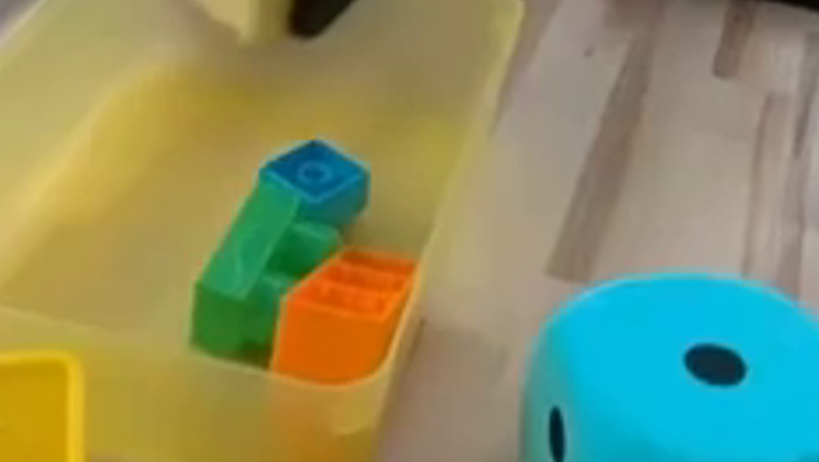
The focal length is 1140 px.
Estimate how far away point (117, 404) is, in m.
0.348
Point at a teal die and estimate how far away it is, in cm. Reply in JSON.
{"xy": [694, 425], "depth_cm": 29.3}
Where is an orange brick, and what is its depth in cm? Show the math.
Pixel: (344, 302)
Edge pixels: (289, 297), (392, 332)
Apparent size = sqrt((392 - 289)**2 + (332 - 297)**2) = 109 px
Physical size ~ 3.3 cm
Depth = focal length * physical size / apparent size = 1140 * 3.3 / 109 = 34.5 cm
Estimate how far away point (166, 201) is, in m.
0.476
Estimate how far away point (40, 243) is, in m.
0.452
